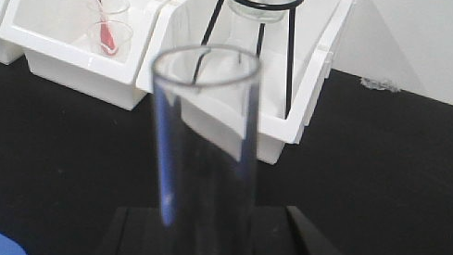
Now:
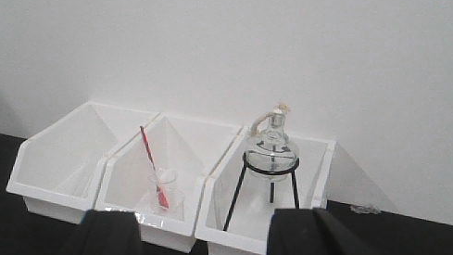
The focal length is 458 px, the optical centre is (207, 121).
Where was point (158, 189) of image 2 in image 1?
[101, 21]
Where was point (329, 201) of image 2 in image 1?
[333, 70]
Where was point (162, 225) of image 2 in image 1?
[90, 65]
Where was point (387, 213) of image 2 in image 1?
[409, 93]
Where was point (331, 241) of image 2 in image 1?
on the gripper
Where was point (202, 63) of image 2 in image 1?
out of view
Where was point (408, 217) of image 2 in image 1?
[436, 100]
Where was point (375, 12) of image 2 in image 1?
out of view
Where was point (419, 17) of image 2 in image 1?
out of view
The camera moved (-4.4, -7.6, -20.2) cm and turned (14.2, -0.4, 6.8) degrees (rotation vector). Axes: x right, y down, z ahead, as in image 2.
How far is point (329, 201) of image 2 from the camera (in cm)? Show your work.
Same point in image 1: (333, 70)
Lens distortion: small
Corrected for the turn = (333, 70) rotated by (-14.2, 0.4, -6.8) degrees = (336, 169)
Disparity in y = 169 - 201 = -32 px
Pixels from centre = 169 - 121 = 48 px
Depth = (focal length * move down - pixels from centre * move ahead) / disparity = (458 * (-7.6) - 48 * (-20.2)) / (-32) = (-3480.8 - (-969.6)) / (-32) = -2511.2 / (-32) = 78.5 cm
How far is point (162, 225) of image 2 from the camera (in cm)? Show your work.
Same point in image 1: (90, 65)
Lens distortion: small
Corrected for the turn = (90, 65) rotated by (-14.2, 0.4, -6.8) degrees = (94, 193)
Disparity in x = 94 - 162 = -68 px
Pixels from centre = 94 - 207 = -113 px
Depth = (focal length * move right - pixels from centre * move ahead) / disparity = (458 * (-4.4) - (-113) * (-20.2)) / (-68) = (-2015.2 - 2282.6) / (-68) = -4297.8 / (-68) = 63.2 cm
